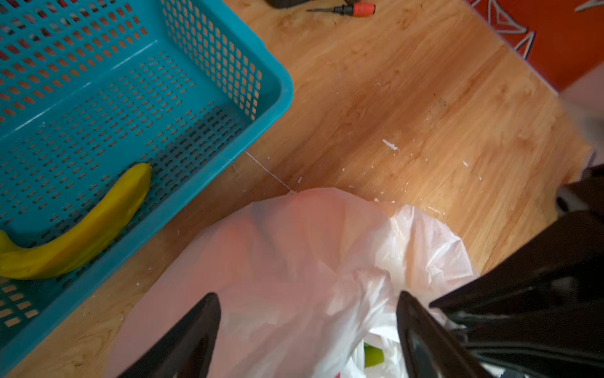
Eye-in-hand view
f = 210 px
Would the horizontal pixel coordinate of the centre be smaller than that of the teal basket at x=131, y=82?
no

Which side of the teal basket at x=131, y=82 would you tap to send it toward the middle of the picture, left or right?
left

